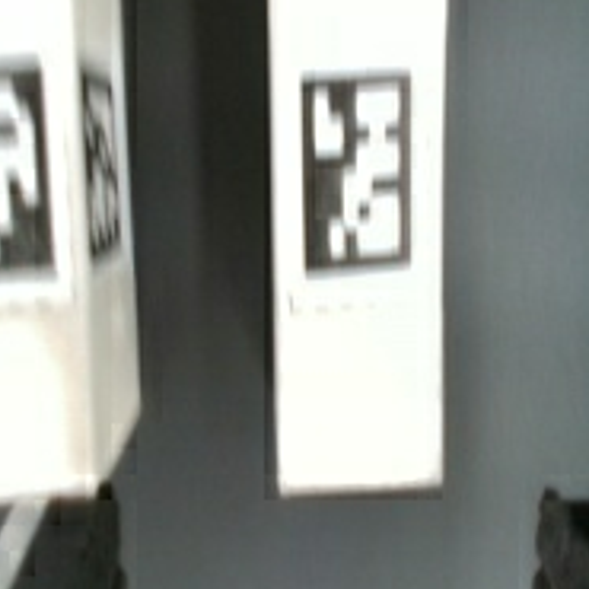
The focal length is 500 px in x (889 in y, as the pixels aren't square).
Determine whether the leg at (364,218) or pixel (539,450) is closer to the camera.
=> The leg at (364,218)
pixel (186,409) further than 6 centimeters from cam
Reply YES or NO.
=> YES
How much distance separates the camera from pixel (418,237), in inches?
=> Around 3.5 inches
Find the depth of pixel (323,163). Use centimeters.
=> Around 8.7 centimeters
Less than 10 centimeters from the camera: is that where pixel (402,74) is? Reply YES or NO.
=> YES
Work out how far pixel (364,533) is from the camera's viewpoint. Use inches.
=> Around 4.9 inches
